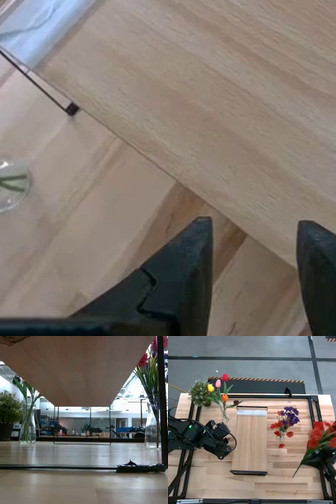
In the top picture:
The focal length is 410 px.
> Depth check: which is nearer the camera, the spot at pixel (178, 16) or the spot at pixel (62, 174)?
The spot at pixel (178, 16)
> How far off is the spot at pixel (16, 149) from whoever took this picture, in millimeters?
About 449 millimetres
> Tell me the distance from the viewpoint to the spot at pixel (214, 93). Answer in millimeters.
About 270 millimetres
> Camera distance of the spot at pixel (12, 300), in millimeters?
About 409 millimetres
